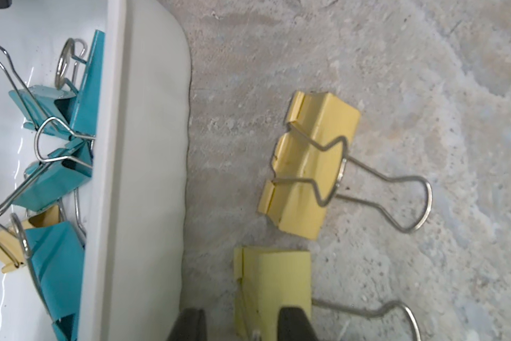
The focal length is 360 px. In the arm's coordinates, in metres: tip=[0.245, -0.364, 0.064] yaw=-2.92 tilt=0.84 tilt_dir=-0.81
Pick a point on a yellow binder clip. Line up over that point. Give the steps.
Yellow binder clip: pixel (322, 120)
Where the gripper would land: (308, 287)
Error right in the image ≈ 0.014 m
Error up in the image ≈ 0.058 m
Image right, in the arm's axes = (cos(yaw), sin(yaw)) = (cos(-2.92), sin(-2.92)) = (-0.976, -0.220)
Image up, in the arm's axes = (-sin(yaw), cos(yaw)) = (0.220, -0.976)
Move = error right × image right + error up × image up = 0.014 × (-0.976, -0.220) + 0.058 × (0.220, -0.976) = (-0.001, -0.060) m
New position = tip + move = (0.245, -0.364) + (-0.001, -0.060) = (0.244, -0.424) m
Distance to move = √((-0.001)² + (-0.060)²) = 0.060 m
Lined up to begin with (within 0.02 m)? 0.060 ≥ 0.02, so no
